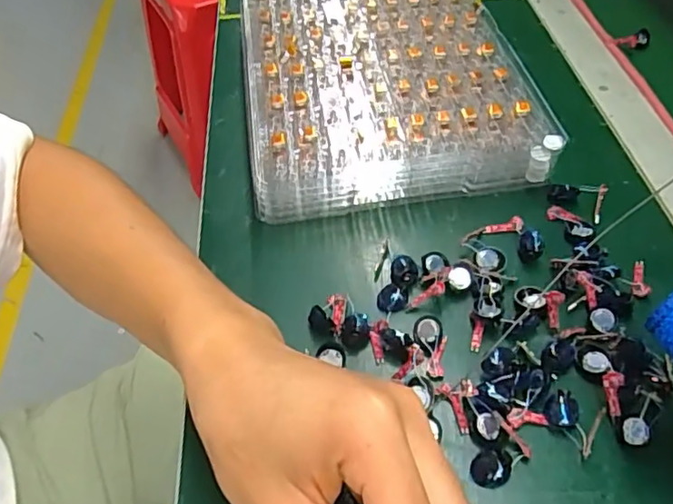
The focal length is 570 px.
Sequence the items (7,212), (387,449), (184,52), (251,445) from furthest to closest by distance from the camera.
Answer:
(184,52) → (7,212) → (251,445) → (387,449)

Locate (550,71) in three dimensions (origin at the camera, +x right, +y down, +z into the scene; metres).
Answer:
(0.184, -0.155, 0.477)

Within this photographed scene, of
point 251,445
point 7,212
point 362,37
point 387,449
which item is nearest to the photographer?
point 387,449

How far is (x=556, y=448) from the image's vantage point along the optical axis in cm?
27.5

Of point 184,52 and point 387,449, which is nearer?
point 387,449

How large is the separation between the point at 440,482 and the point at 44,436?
16.58 inches

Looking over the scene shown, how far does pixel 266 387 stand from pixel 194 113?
1166 millimetres

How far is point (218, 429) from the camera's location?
223mm

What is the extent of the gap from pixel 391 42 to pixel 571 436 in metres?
0.308

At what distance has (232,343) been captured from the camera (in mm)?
241

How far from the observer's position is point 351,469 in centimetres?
19.3

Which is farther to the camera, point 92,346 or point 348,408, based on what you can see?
point 92,346

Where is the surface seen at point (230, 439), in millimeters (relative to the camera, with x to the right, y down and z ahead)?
(-39, 69, 218)

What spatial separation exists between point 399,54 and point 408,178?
0.396 ft

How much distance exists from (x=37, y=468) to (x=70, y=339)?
0.778m

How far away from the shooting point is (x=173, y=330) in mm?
258

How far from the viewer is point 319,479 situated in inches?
8.05

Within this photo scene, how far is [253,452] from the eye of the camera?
21.1 cm

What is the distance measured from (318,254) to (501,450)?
6.20 inches

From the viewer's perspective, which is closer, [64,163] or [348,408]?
[348,408]

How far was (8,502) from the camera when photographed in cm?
44.2

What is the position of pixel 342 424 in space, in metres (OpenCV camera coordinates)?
(0.003, 0.058, 0.196)

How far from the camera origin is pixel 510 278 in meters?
0.331
